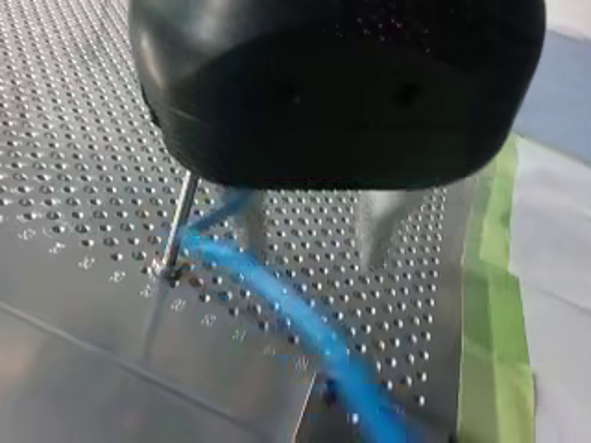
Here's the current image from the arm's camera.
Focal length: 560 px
**Measure the straight-line distance from the spot at (48, 338) to the spot at (423, 314). Report lengths in inches.**
The vector from the spot at (48, 338) to the spot at (423, 314) has a length of 9.7 in.

**So which is further, the spot at (301, 213) or the spot at (290, 290)?**
Between the spot at (301, 213) and the spot at (290, 290), the object deeper in the scene is the spot at (301, 213).

**How far into the scene is the spot at (423, 314), counting from the camera in inches?**
The distance between the camera and the spot at (423, 314) comes out to 15.7 in.

**How far is the spot at (26, 198) from me, looking through this camera in inches?**
The distance between the lens and the spot at (26, 198) is 14.0 in.

**quick check: the spot at (217, 349) or the spot at (534, 179) closer to cam?**
In the depth comparison of the spot at (217, 349) and the spot at (534, 179), the closer one is the spot at (217, 349).

**How far away from the viewer does the spot at (48, 338) sit in inches?**
Looking through the camera, the spot at (48, 338) is about 10.8 in away.

